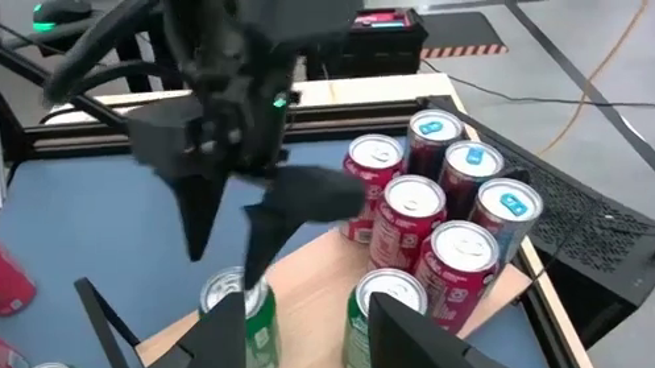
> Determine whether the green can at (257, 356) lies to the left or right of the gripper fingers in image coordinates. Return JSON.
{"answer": "left"}
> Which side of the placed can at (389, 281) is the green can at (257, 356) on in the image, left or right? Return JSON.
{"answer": "left"}
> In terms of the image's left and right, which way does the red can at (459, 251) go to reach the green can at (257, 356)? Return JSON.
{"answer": "left"}
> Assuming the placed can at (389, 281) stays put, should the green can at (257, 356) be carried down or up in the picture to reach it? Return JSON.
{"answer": "up"}
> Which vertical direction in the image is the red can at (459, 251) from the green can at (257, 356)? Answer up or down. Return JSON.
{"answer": "up"}
